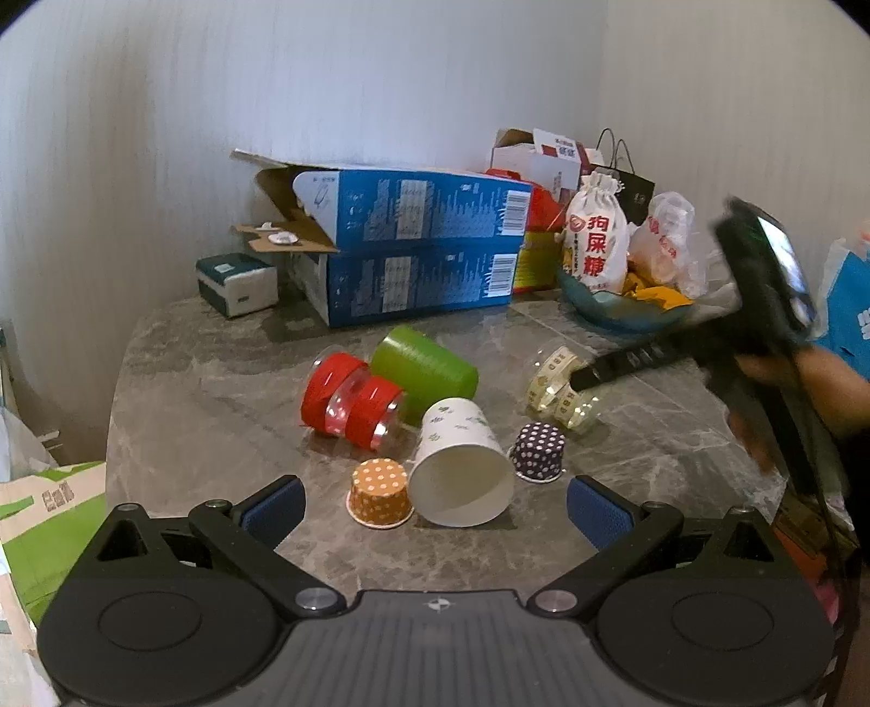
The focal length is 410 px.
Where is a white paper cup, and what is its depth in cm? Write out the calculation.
Location: (460, 463)
Opposite edges: (414, 459), (512, 467)
Size in pixels = √((512 - 414)² + (467 - 459)²) = 98 px
Real size ≈ 6.3 cm
Depth = focal length · real size / size in pixels = 410 · 6.3 / 98 = 26.4 cm
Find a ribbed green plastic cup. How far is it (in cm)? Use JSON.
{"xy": [424, 370], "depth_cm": 34.1}
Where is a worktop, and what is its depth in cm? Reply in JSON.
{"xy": [218, 348], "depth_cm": 45.0}
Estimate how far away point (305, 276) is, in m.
0.544
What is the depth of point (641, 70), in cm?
72.5
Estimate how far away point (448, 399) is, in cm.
31.5
